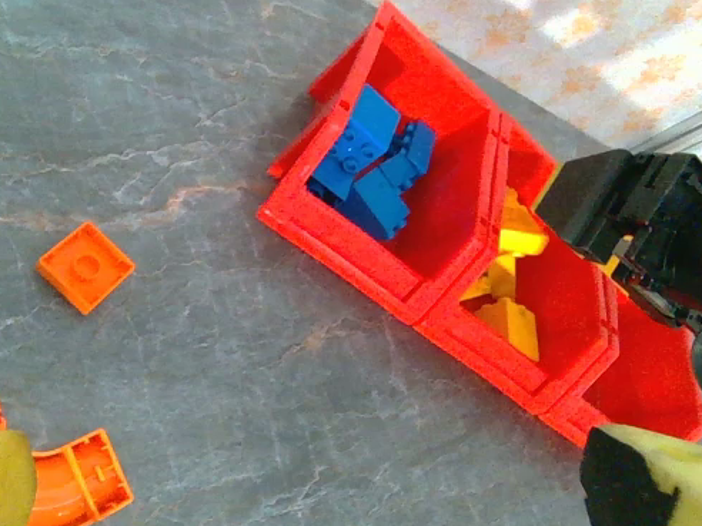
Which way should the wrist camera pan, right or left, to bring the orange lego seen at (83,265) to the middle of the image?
Left
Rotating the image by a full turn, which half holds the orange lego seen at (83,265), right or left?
Left
